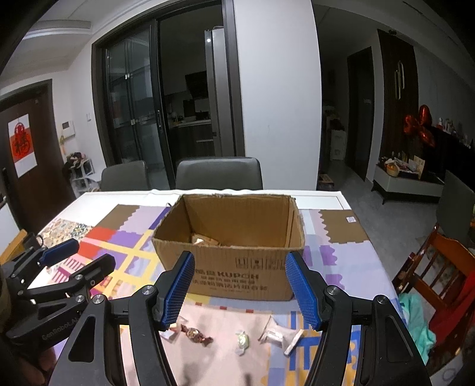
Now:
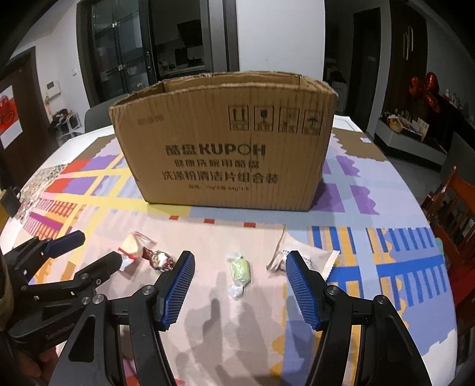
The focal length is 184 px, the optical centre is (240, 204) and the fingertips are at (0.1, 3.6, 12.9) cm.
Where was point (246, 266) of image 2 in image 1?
[246, 338]
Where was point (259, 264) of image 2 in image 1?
[254, 337]
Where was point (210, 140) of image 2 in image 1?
[224, 270]
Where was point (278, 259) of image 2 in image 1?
[265, 334]
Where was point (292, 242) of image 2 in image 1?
[274, 325]
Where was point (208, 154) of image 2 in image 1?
[223, 276]
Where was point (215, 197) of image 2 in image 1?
[227, 294]
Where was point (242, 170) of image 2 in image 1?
[244, 284]
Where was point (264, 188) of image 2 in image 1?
[258, 292]
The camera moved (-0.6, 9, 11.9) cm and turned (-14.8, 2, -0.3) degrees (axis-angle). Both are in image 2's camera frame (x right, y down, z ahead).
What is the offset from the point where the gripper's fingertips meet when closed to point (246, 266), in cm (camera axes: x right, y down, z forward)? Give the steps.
Same point in image 1: (246, 338)
Lens distortion: too large to triangulate
Depth by eye ≈ 17.3 cm
Right of the camera ≈ 0.6 cm
Down from the camera ≈ 6.1 cm
From the fingertips = (right, down, depth) - fingertips = (0.6, 6.1, 17.3) - (0.1, 3.6, 12.9) = (0.5, 2.5, 4.4) cm
Would the fingertips close on that exact spot? no
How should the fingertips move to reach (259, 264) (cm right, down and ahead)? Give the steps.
Same point in image 1: (254, 337)
Lens distortion: too large to triangulate
Depth by eye ≈ 18.2 cm
Right of the camera ≈ 2.0 cm
Down from the camera ≈ 6.2 cm
From the fingertips = (right, down, depth) - fingertips = (2.0, 6.2, 18.2) - (0.1, 3.6, 12.9) = (1.9, 2.6, 5.3) cm
Would the fingertips close on that exact spot? no
